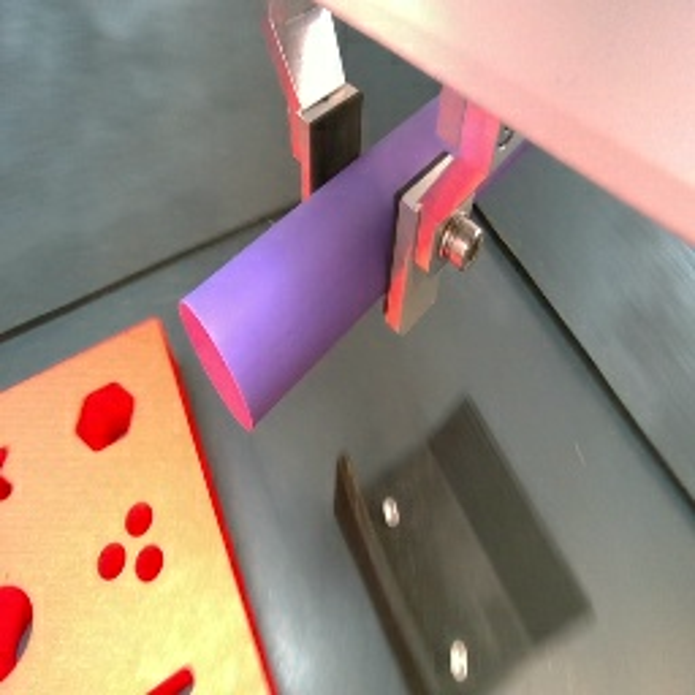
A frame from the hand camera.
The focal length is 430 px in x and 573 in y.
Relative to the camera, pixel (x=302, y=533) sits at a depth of 28 centimetres.
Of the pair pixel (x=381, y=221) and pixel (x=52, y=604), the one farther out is pixel (x=52, y=604).
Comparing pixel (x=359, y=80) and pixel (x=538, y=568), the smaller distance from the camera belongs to pixel (x=538, y=568).
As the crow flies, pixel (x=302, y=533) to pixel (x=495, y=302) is 22 centimetres.
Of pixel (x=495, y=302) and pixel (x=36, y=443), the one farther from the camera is pixel (x=495, y=302).
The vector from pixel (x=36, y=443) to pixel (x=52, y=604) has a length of 7 centimetres.
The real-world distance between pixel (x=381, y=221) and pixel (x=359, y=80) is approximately 32 centimetres.
